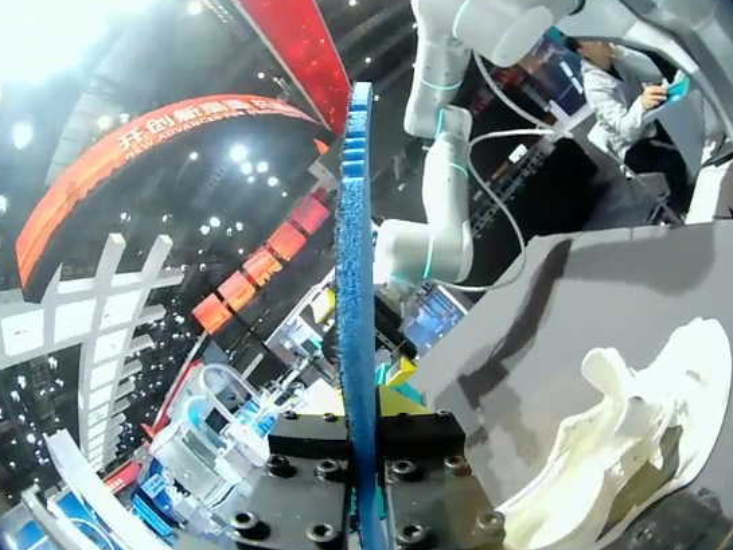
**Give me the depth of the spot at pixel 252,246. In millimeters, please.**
about 6204 mm

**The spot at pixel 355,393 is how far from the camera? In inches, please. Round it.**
about 3 in

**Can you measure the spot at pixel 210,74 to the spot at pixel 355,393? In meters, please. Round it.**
about 5.05 m

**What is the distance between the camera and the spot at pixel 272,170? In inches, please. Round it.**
about 225 in

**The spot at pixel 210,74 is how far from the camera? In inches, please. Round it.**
about 123 in

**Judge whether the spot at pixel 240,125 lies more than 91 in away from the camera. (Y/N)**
Y

